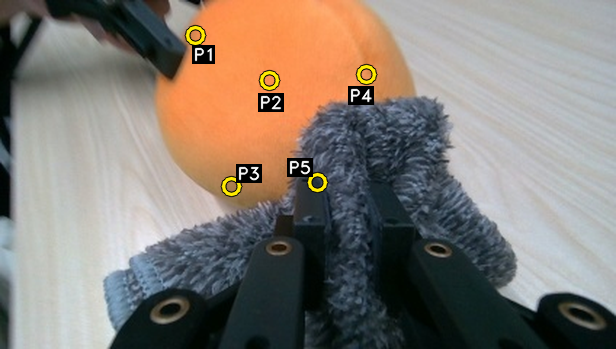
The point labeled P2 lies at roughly 14 centimeters from the camera.
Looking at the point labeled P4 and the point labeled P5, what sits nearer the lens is the point labeled P5.
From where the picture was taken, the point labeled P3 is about 14 centimeters away.
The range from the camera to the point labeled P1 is 15 centimeters.
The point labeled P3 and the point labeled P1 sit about 8 centimeters from each other.
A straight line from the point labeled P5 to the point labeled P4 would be 5 centimeters long.
